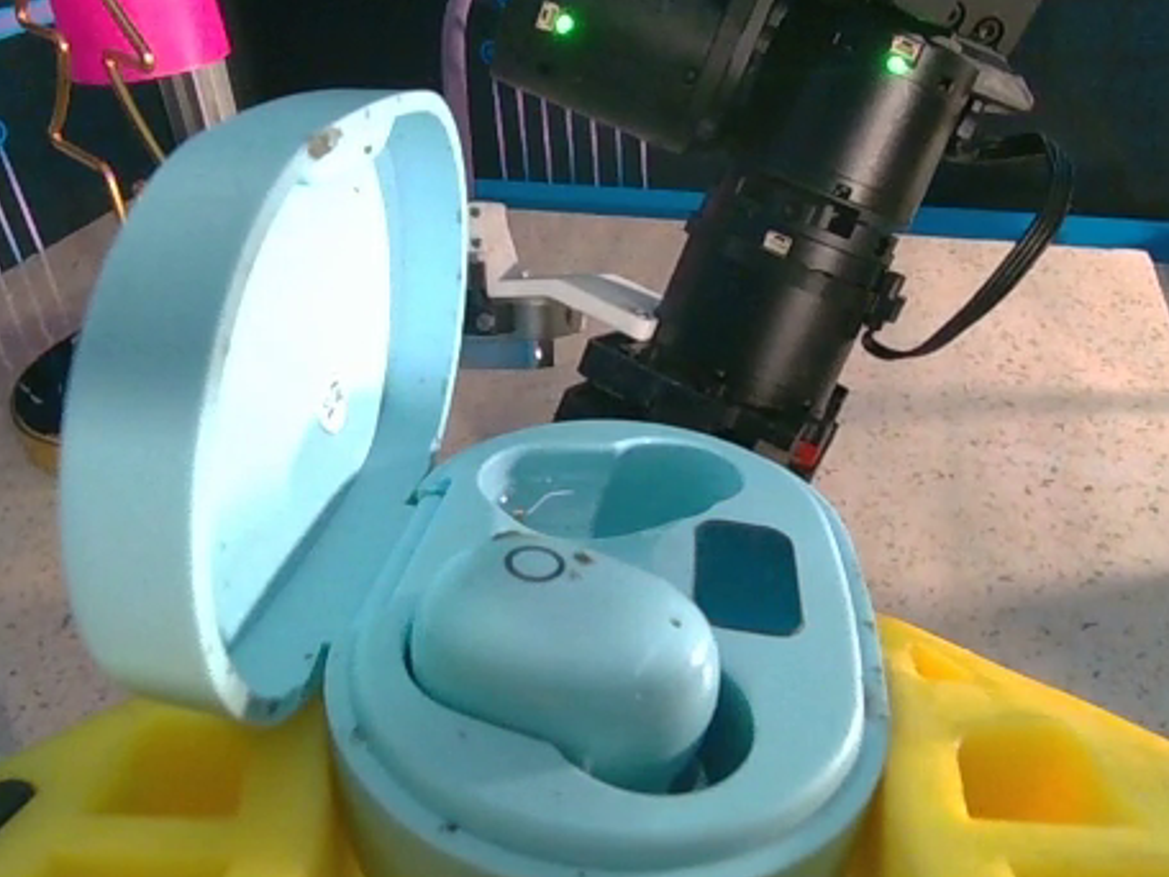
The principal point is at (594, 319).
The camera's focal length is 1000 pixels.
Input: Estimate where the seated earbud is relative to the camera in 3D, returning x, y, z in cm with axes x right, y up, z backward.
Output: (-0.3, -2.0, -6.2)
